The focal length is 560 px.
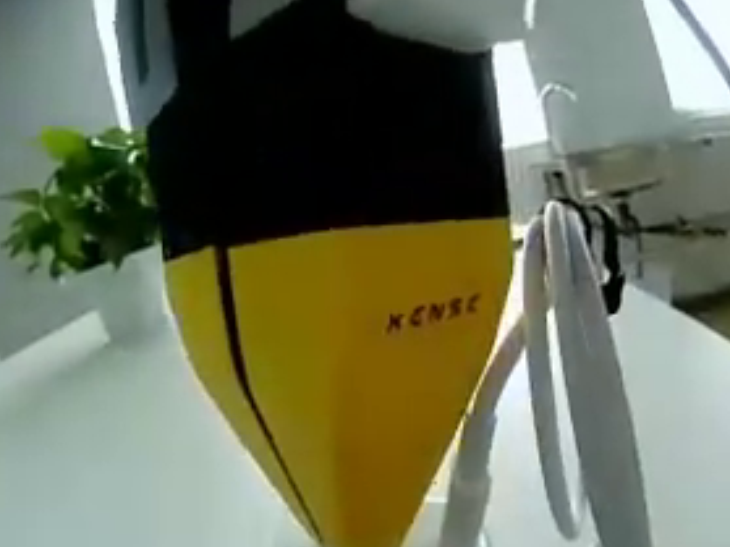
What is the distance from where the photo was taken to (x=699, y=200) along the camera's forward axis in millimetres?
2009

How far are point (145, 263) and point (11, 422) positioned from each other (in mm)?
324

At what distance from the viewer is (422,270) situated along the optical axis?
0.059 meters

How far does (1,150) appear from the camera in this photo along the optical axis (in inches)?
87.19

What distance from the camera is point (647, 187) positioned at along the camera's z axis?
200.6cm

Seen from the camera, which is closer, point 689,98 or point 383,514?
point 383,514

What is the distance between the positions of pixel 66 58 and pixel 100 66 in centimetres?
20.0

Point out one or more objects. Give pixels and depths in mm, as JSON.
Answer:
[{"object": "potted plant", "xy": [90, 202], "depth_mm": 747}]

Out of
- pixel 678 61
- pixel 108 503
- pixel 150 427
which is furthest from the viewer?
pixel 678 61

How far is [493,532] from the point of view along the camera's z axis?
0.183 metres

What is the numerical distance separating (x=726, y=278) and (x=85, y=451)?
250.0 cm

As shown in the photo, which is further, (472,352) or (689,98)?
(689,98)

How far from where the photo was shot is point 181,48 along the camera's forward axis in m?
0.068

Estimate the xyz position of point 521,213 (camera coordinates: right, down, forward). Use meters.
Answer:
(0.650, -0.259, 2.236)

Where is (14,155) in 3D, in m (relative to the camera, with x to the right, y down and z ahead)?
(-1.655, -0.610, 2.222)

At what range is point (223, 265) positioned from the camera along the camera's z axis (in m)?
0.065

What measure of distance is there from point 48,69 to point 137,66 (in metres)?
2.697

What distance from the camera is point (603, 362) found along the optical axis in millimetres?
74
